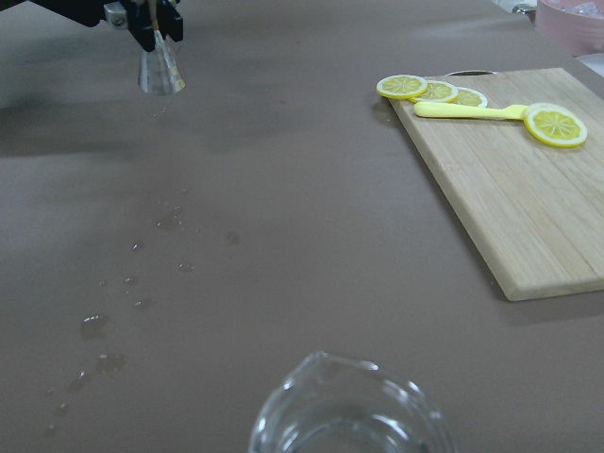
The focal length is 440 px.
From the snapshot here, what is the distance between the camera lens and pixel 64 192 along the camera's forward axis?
1.326 ft

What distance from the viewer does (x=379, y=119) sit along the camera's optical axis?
50.4cm

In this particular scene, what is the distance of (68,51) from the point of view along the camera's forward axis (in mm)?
639

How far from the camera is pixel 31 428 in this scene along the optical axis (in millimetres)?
250

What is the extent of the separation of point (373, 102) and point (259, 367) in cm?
36.8

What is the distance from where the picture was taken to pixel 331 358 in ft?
0.928

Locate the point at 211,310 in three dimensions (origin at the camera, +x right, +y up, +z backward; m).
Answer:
(-0.065, -0.061, -0.310)

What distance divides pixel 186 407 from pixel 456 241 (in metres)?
0.241

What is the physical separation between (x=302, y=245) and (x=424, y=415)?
157mm

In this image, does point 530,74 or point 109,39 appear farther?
point 109,39

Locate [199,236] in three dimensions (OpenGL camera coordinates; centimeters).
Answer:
(-8.6, -0.9, -36.4)

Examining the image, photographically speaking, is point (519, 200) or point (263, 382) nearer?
point (263, 382)

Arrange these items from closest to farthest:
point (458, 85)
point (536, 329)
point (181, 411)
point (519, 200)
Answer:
point (181, 411) → point (536, 329) → point (519, 200) → point (458, 85)

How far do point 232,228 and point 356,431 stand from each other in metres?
0.194

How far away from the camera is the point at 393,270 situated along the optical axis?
0.339 metres

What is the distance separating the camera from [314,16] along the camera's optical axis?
753 millimetres

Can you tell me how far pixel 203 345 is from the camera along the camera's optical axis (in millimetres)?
290

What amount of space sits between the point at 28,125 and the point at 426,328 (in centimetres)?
47.4

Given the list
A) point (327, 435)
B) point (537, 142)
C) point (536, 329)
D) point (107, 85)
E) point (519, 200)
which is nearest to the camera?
point (327, 435)

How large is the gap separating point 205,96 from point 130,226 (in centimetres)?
23.4

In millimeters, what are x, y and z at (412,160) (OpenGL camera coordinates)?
(112, 66, -445)

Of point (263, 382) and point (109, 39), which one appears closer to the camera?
point (263, 382)

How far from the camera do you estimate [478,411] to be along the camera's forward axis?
0.260 meters
